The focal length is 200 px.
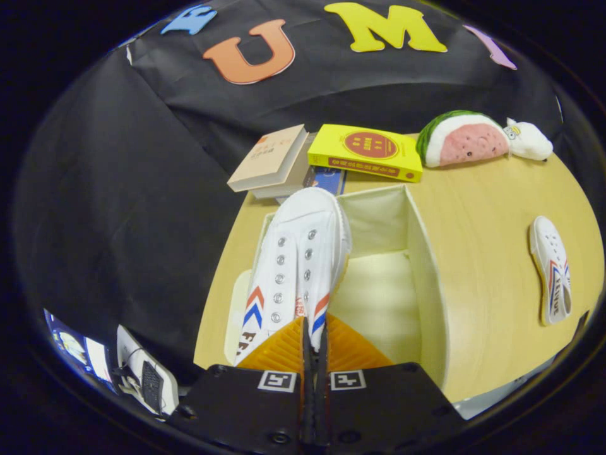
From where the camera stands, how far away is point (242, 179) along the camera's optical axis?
1.599ft

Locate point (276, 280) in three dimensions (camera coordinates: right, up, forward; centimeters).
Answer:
(-2.1, -4.8, 15.6)

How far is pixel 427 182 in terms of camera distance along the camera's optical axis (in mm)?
412

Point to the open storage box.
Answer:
(423,272)

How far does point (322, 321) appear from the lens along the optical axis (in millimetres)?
118

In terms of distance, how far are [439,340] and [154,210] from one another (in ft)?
2.82

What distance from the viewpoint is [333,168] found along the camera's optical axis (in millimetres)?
498

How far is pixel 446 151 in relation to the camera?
1.172ft

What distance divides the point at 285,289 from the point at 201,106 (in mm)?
868

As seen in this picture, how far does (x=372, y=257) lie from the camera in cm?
35.2

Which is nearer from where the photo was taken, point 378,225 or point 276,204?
point 378,225

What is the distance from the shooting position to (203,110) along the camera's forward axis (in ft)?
2.04

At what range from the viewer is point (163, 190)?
0.63 metres

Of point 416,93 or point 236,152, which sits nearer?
point 416,93

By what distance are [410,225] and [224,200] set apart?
0.83 meters

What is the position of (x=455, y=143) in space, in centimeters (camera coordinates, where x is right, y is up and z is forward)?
(34.9, 22.9, 33.3)

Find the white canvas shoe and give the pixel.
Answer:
(301, 253)

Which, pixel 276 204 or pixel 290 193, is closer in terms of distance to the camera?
pixel 290 193

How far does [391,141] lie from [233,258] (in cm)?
53.2
